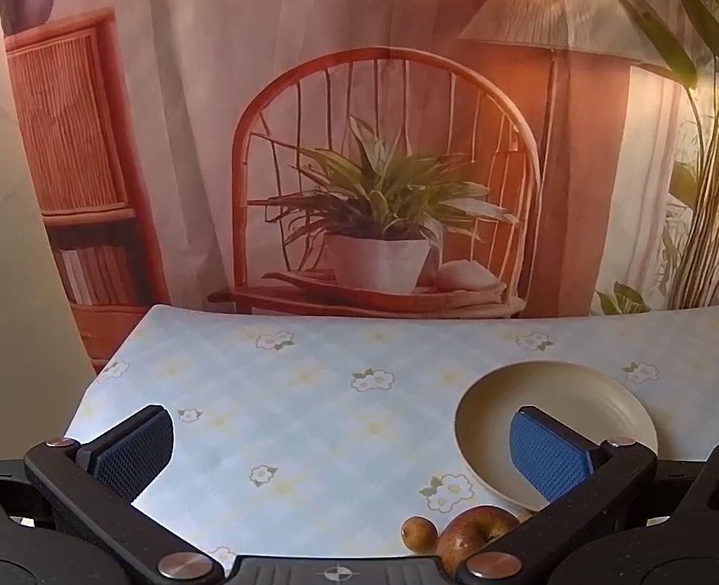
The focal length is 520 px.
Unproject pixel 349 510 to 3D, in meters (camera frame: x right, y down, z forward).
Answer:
(-0.007, 0.180, 0.411)

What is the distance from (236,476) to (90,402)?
20.8cm

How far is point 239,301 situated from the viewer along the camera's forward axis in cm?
77.8

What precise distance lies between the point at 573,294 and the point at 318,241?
1.260 ft

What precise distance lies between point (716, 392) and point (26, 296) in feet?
3.79

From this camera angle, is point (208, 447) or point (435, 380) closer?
point (208, 447)

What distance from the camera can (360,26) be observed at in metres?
0.56

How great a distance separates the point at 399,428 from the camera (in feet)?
1.61

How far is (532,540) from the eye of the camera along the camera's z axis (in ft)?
0.22

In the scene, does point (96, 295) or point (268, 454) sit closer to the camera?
point (268, 454)

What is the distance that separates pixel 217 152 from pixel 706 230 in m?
0.71

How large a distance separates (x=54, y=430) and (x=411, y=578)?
1246mm

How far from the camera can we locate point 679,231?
670 millimetres

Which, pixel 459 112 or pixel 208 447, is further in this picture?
pixel 459 112

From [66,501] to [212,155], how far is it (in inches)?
25.03

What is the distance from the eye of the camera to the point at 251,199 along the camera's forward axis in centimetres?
68.7

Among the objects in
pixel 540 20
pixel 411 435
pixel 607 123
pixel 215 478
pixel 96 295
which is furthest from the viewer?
pixel 96 295

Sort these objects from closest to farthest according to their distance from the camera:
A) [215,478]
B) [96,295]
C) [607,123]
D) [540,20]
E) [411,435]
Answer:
[215,478] < [411,435] < [540,20] < [607,123] < [96,295]

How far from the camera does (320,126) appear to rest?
62.5cm

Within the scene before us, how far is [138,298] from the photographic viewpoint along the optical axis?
767mm

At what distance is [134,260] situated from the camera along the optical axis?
735 mm

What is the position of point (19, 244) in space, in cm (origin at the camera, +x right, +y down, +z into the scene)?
(-65.6, -9.1, 86.3)

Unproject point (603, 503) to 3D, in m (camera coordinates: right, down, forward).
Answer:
(0.040, 0.034, 0.075)
